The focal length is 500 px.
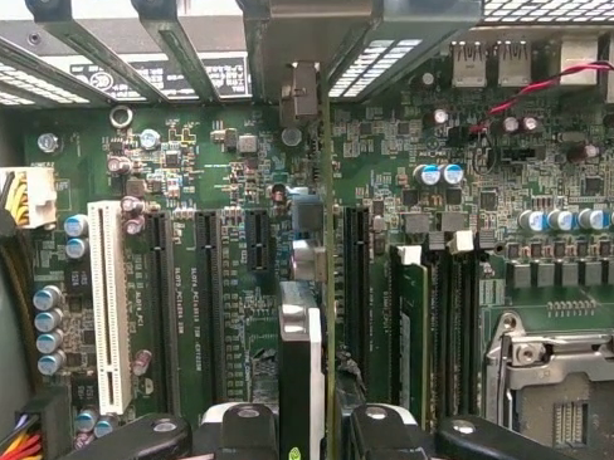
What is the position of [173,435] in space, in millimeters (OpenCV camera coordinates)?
(-25, 39, 92)

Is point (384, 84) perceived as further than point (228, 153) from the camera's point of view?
No

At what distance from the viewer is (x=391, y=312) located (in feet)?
0.702

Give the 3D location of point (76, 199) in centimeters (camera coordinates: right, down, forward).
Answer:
(-9.5, -1.3, 19.9)

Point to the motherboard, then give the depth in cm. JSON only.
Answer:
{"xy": [556, 228], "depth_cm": 21.5}

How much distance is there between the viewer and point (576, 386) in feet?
0.737

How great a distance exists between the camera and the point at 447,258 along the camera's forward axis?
0.212 m

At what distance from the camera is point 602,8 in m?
0.159

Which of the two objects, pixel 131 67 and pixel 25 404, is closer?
pixel 131 67

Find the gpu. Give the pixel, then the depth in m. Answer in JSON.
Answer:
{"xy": [302, 377], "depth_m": 0.129}

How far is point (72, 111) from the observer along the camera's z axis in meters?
0.195

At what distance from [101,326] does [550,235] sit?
192 mm

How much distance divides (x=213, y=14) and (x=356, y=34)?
0.104 ft

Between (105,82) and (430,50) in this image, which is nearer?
(430,50)

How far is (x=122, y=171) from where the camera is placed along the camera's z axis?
0.198 meters

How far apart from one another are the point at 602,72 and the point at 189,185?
0.163 m

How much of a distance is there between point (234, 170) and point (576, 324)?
164mm

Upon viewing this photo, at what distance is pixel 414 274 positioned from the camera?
0.194 metres

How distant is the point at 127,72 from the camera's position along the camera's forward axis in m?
0.142
